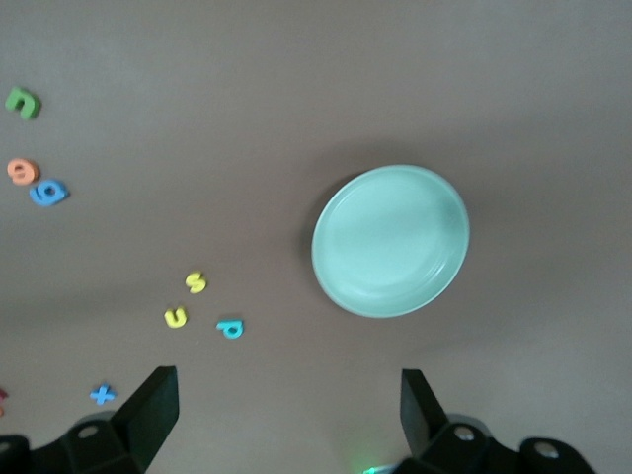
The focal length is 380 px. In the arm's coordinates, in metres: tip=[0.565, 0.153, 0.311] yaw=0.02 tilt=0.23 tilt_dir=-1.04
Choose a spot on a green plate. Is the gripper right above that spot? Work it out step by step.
Green plate: at (391, 241)
Going straight down, the gripper lands at: (276, 207)
Offset right in the image: about 0.145 m
Offset up in the image: about -0.049 m
Image right, in the arm's axes = (cos(yaw), sin(yaw)) = (cos(0.02), sin(0.02)) = (1.000, 0.020)
Image up, in the arm's axes = (-sin(yaw), cos(yaw)) = (-0.020, 1.000)
Move = offset right * image right + offset up * image up = 0.145 * (1.000, 0.020) + (-0.049) * (-0.020, 1.000) = (0.146, -0.046) m
Goal = tip + move = (0.565, 0.153) + (0.146, -0.046) = (0.711, 0.107) m
Length of the move = sqrt(0.146^2 + (-0.046)^2) = 0.153 m
Lined up (within 0.02 m)? 0.153 >= 0.02, so no
